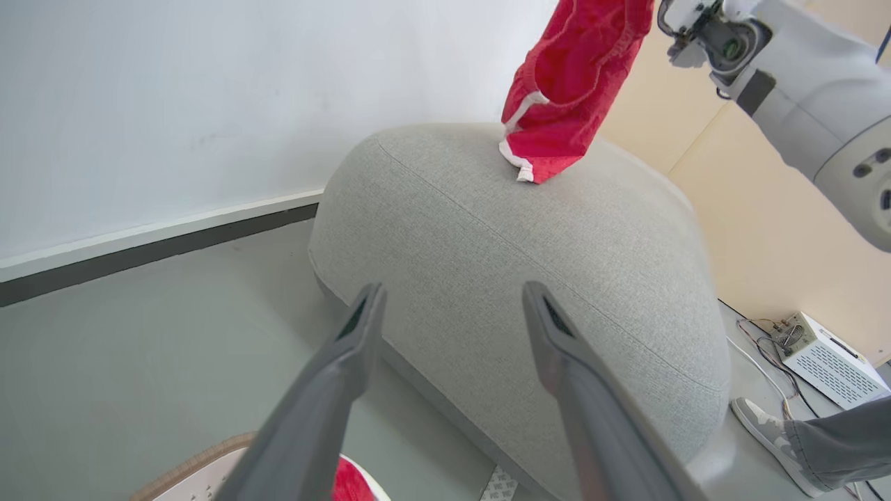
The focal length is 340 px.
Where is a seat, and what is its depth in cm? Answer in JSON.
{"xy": [486, 279], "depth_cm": 37.6}
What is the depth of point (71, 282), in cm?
44.8
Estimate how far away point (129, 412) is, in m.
0.381
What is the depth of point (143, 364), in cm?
42.5
